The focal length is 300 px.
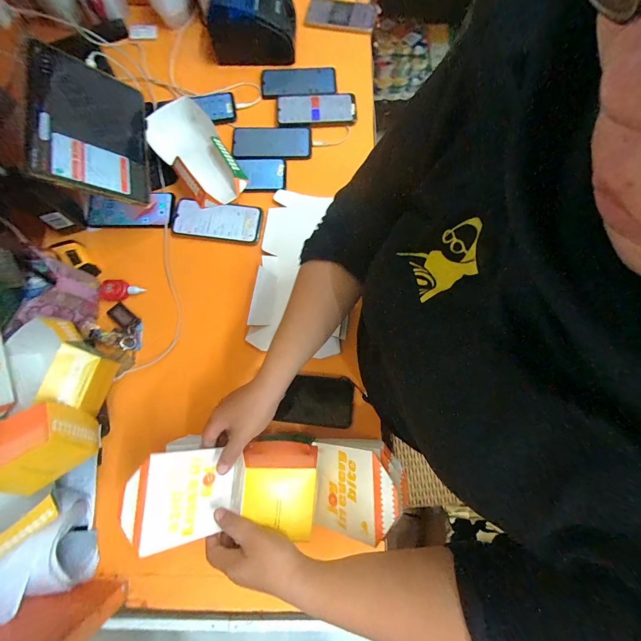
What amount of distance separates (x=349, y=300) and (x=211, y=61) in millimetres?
735

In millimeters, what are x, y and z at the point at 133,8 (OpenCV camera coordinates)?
(-432, -720, 700)

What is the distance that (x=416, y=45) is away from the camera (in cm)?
136.2

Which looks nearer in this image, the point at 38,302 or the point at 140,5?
the point at 38,302

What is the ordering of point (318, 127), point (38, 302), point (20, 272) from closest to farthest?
point (38, 302) < point (20, 272) < point (318, 127)

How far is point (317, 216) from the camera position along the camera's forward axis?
60.2 centimetres

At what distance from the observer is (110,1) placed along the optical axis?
66.1 centimetres

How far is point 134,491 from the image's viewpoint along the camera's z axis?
34.6 cm

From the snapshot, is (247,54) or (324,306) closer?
(324,306)

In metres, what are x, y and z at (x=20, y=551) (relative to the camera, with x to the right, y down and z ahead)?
(-0.382, 0.294, 0.386)

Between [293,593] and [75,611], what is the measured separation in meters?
0.35

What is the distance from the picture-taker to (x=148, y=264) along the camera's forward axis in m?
0.59

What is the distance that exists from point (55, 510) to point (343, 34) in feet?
3.43

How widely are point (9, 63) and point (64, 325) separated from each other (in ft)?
1.83

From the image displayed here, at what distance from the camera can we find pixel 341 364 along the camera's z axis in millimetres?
530

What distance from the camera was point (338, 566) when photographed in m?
0.33

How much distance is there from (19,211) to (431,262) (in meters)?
0.69

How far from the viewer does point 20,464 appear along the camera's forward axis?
35.5cm

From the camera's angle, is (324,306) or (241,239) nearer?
(324,306)

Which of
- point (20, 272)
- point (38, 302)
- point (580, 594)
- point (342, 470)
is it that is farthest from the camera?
point (20, 272)

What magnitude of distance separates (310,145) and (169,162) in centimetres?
28.7

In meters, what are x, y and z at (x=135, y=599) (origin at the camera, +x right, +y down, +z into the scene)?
(-0.274, 0.414, 0.449)

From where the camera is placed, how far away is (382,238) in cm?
42.3
